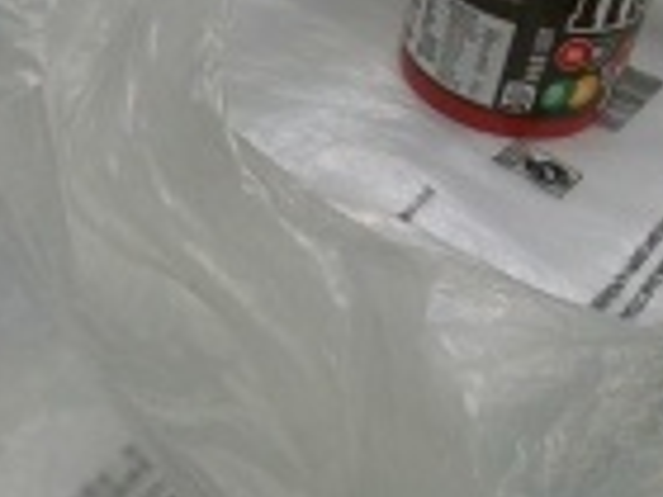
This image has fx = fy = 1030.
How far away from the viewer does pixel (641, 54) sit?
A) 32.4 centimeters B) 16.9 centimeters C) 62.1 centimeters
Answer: A
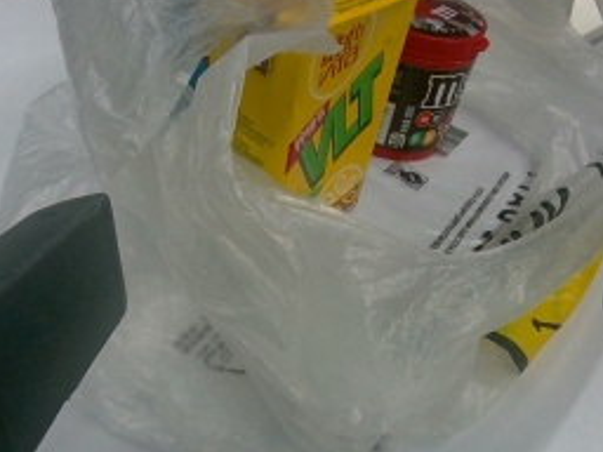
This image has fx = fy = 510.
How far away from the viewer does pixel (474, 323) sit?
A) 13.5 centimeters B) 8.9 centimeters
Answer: A
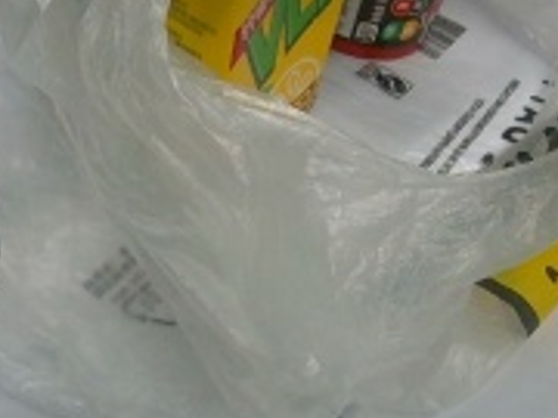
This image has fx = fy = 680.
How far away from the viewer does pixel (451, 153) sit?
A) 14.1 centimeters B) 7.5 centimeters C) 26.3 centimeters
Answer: C
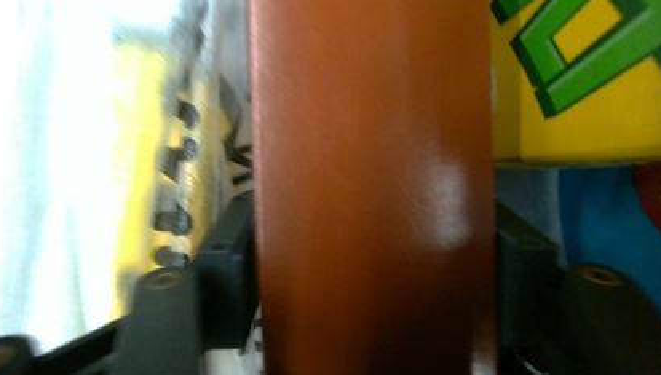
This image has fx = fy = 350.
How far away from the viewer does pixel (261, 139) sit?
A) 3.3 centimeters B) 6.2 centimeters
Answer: B
